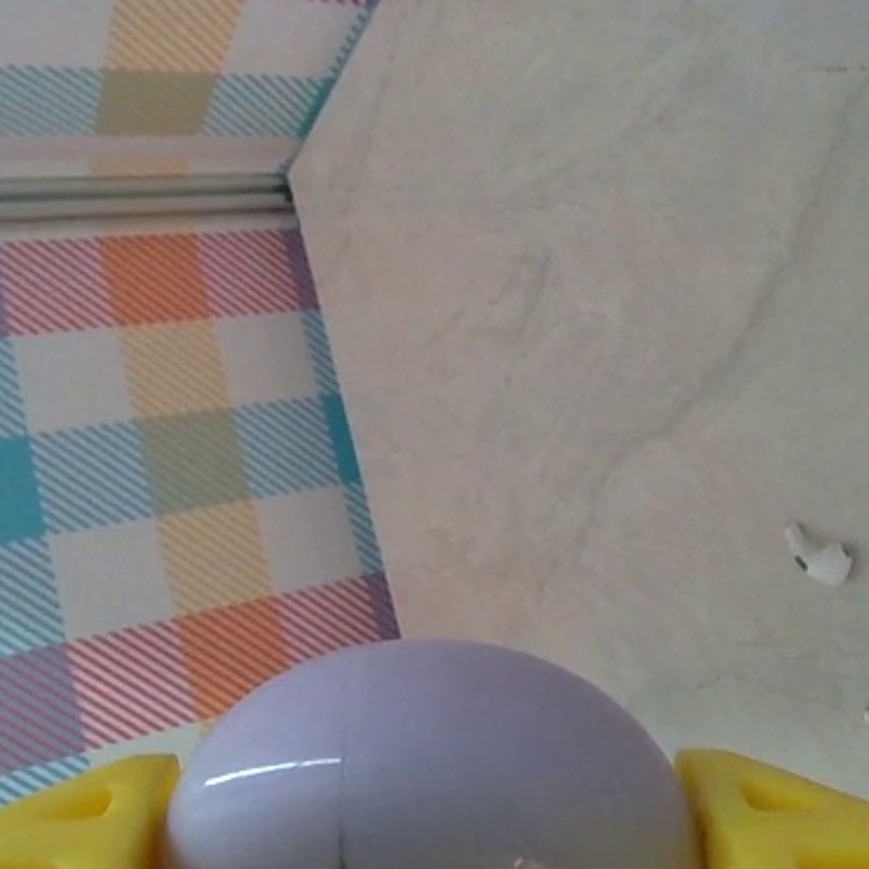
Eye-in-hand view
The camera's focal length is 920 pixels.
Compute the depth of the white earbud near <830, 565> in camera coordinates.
About 355 mm.
